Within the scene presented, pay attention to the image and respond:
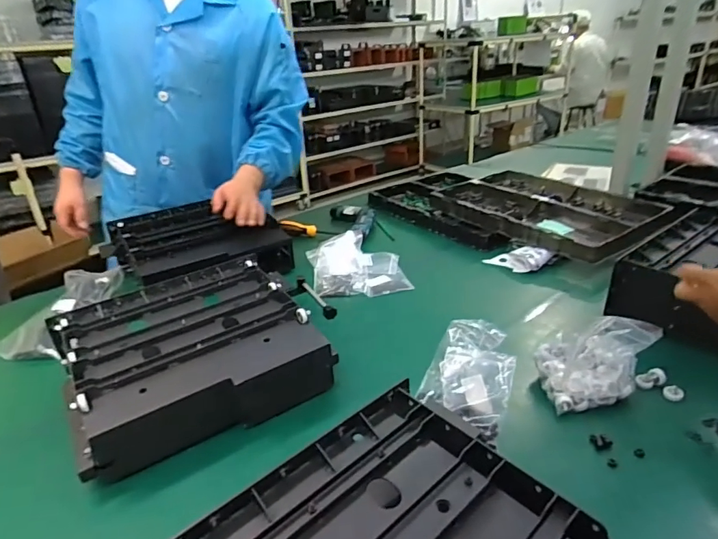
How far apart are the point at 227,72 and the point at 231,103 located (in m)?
0.072

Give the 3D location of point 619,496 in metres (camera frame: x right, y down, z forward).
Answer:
(0.304, 0.265, 0.554)

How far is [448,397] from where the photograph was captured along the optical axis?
0.646 meters

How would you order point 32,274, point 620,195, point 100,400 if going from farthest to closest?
point 32,274 → point 620,195 → point 100,400

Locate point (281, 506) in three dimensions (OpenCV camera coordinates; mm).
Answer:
(-69, 210, 421)

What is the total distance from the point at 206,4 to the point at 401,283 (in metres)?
0.739

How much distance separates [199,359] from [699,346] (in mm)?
684

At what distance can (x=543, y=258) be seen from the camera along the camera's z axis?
1.003m

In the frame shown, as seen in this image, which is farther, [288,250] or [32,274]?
[32,274]

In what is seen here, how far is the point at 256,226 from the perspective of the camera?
1.049 meters

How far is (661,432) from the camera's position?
0.577 m

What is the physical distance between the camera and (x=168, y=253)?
3.330 ft

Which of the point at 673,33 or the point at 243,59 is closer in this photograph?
the point at 243,59

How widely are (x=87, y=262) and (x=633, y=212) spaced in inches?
82.95

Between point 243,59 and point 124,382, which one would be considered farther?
point 243,59

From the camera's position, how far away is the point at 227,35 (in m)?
1.082

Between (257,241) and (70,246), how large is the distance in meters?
1.467

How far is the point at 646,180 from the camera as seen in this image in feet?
4.467

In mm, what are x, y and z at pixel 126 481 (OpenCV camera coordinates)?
(-292, 266, 598)

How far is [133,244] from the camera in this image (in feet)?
3.403

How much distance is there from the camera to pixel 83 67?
1151 mm

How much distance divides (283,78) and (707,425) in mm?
1065

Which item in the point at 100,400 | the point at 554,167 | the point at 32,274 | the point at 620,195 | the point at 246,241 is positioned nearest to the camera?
the point at 100,400
